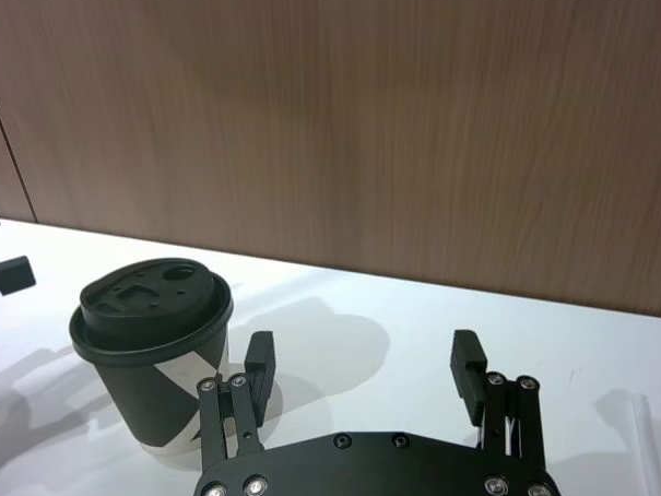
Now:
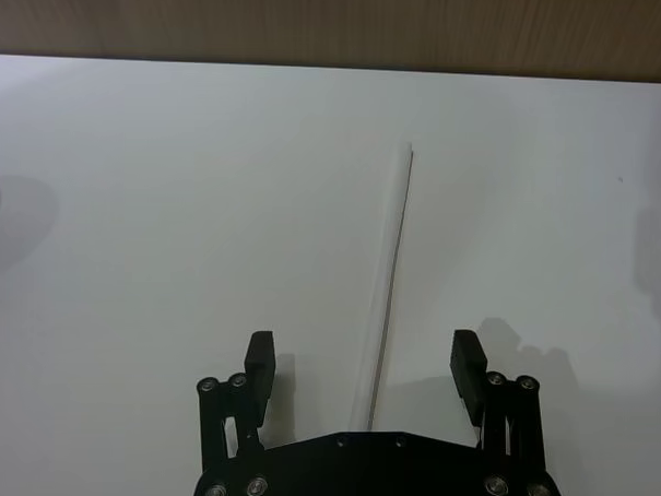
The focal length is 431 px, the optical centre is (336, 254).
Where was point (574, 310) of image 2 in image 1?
out of view
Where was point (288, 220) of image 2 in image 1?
hidden
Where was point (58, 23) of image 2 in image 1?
[303, 239]
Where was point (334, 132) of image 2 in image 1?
[548, 362]
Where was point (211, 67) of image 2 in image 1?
[420, 283]
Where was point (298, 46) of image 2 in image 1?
[500, 275]
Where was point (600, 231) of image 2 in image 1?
out of view
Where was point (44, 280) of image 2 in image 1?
hidden
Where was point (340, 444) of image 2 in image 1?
on the gripper
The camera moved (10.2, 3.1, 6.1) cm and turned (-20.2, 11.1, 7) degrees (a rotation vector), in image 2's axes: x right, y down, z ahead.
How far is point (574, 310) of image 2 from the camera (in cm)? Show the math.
Match in image 1: out of view, so can't triangulate
Depth by eye ≈ 21.4 cm
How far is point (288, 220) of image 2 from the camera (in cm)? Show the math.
Match in image 1: hidden, so can't triangulate
Depth by eye ≈ 25.4 cm
